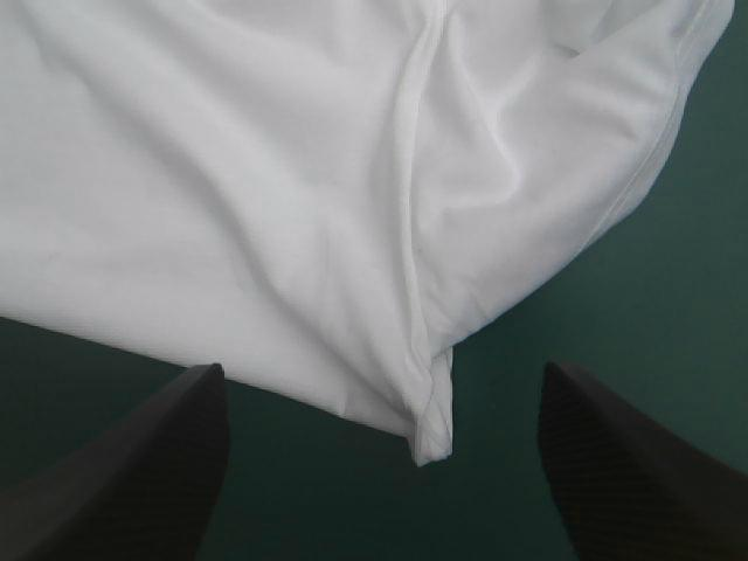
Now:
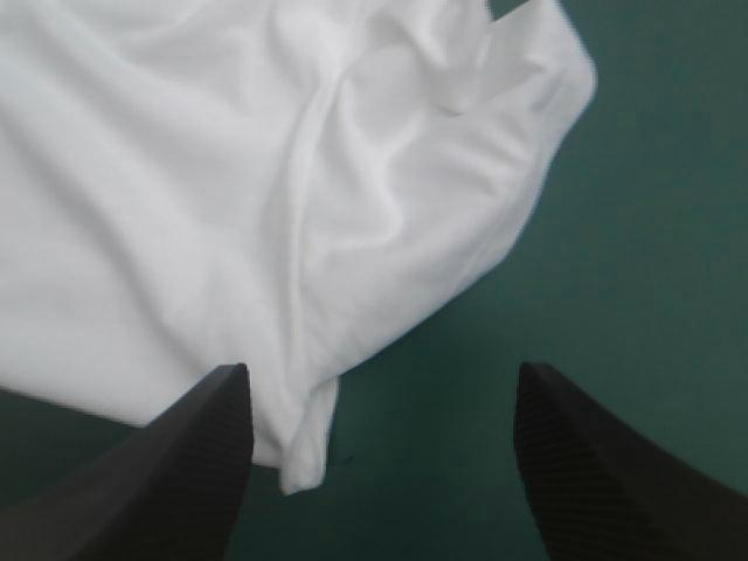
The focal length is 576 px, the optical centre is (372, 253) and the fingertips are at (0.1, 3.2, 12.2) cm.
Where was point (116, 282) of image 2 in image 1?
[224, 245]
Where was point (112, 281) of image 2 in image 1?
[221, 243]
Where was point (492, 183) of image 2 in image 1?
[630, 124]
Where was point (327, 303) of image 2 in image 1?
[445, 266]
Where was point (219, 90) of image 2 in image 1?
[315, 39]
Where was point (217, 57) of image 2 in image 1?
[313, 1]
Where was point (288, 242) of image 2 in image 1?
[398, 201]
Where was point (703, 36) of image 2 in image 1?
out of view
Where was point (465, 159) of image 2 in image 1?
[596, 99]
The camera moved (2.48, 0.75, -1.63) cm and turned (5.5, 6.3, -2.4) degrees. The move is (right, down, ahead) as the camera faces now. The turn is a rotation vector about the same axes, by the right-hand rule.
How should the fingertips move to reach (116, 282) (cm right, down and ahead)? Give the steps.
In image 1: (224, 245)
Lens distortion: small
With the camera's turn undone = (224, 245) rotated by (-5.5, -6.3, 2.4) degrees = (153, 293)
Disparity in x = 153 − 116 = 37 px
Pixels from centre = 153 − 372 = -219 px
Depth = (focal length × move right − pixels from centre × move ahead) ÷ disparity = (576 × 2.48 − (-219) × (-1.63)) ÷ 37 = (1428.48 − 356.97) ÷ 37 = 1071.51 ÷ 37 = 29.0 cm
Right of the camera = (x − centre x) × depth ÷ focal length = (116 − 372) × 29.0 ÷ 576 = -12.9 cm
Down from the camera = (y − centre y) × depth ÷ focal length = (282 − 253) × 29.0 ÷ 576 = 1.5 cm
From the fingertips = (right, down, depth) − fingertips = (-12.9, 1.5, 29.0) − (0.1, 3.2, 12.2) = (-13.0, -1.7, 16.8) cm
Is that point where the fingertips would close? no
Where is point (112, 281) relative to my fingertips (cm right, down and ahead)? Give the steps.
In image 1: (221, 243)
Lens distortion: small
With the camera's turn undone = (221, 243) rotated by (-5.5, -6.3, 2.4) degrees = (150, 291)
Disparity in x = 150 − 112 = 38 px
Pixels from centre = 150 − 372 = -222 px
Depth = (focal length × move right − pixels from centre × move ahead) ÷ disparity = (576 × 2.48 − (-222) × (-1.63)) ÷ 38 = (1428.48 − 361.86) ÷ 38 = 1066.62 ÷ 38 = 28.1 cm
Right of the camera = (x − centre x) × depth ÷ focal length = (112 − 372) × 28.1 ÷ 576 = -12.7 cm
Down from the camera = (y − centre y) × depth ÷ focal length = (281 − 253) × 28.1 ÷ 576 = 1.4 cm
From the fingertips = (right, down, depth) − fingertips = (-12.7, 1.4, 28.1) − (0.1, 3.2, 12.2) = (-12.8, -1.8, 15.9) cm
Is that point where the fingertips would close? no
